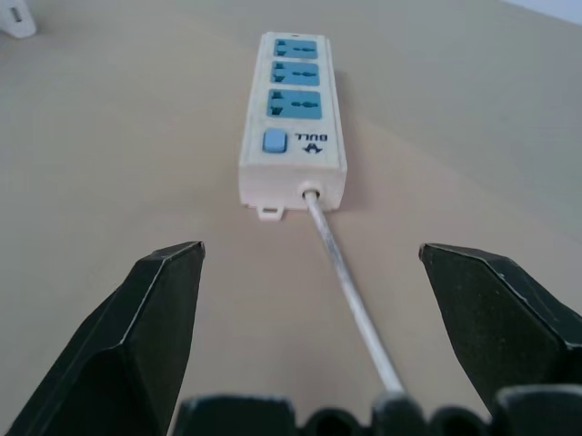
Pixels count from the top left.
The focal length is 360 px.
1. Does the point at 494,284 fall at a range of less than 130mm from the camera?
yes
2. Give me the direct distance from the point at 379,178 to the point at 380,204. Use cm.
2.3
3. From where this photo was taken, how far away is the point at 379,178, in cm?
23.4
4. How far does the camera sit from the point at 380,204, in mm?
220
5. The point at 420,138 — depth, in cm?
26.3
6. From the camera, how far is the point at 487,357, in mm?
73
